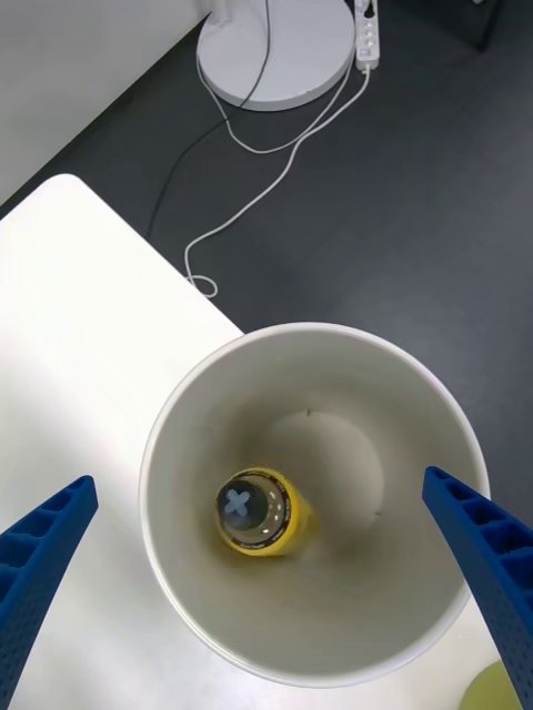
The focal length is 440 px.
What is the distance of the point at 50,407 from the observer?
54.4 cm

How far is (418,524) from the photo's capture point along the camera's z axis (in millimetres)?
334

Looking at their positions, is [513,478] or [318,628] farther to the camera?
[513,478]

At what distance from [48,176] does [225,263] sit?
804 mm

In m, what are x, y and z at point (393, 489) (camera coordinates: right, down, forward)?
(0.128, 0.128, 0.425)

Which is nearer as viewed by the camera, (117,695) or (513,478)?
(117,695)

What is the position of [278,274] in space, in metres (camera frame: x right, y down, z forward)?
(0.050, -0.264, 1.372)

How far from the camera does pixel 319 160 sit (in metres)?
1.468

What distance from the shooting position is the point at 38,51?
4.303 ft

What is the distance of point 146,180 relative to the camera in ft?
5.078

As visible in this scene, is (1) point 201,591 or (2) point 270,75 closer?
(1) point 201,591

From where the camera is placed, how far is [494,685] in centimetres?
40.4

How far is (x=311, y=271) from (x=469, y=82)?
879 mm

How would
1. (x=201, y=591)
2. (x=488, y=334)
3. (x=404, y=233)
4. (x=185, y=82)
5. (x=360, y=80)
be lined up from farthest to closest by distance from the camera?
(x=185, y=82) > (x=360, y=80) > (x=404, y=233) > (x=488, y=334) > (x=201, y=591)

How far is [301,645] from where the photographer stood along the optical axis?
26.7 cm

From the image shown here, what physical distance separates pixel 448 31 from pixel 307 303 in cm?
115.6

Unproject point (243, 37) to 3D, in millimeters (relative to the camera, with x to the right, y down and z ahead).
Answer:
(-68, -1200, 1606)

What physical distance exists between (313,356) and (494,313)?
1.120m

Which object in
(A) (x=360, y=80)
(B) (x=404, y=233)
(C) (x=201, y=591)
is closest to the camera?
(C) (x=201, y=591)

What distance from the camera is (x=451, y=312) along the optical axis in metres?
1.264

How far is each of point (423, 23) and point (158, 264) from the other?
165.0cm

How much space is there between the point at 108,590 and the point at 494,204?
1438 millimetres

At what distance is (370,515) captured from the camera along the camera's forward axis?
1.488 feet
